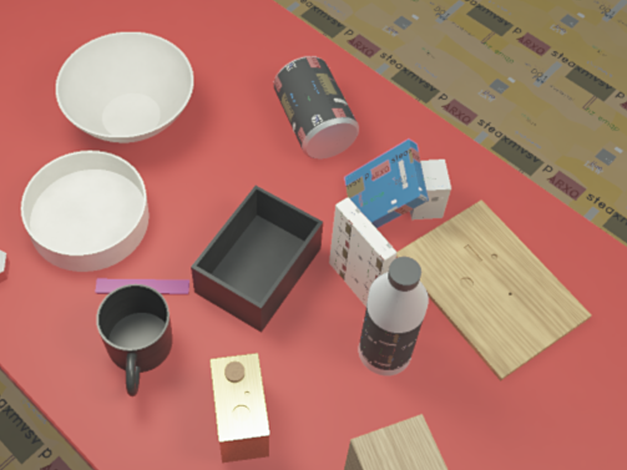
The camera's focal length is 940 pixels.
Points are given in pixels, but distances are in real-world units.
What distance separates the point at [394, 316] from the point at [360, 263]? 11.3 cm
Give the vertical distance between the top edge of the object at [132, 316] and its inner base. 6.1 cm
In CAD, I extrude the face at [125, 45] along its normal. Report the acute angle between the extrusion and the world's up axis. 63 degrees
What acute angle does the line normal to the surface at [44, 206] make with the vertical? 0 degrees
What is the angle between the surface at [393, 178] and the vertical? 45 degrees
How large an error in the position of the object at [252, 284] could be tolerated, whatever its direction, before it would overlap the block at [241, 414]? 5.3 cm
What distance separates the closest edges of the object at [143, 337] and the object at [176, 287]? 2.2 cm
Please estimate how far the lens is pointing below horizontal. 59 degrees
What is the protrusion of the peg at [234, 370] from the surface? 0.7 cm
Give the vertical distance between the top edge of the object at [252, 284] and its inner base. 5.6 cm
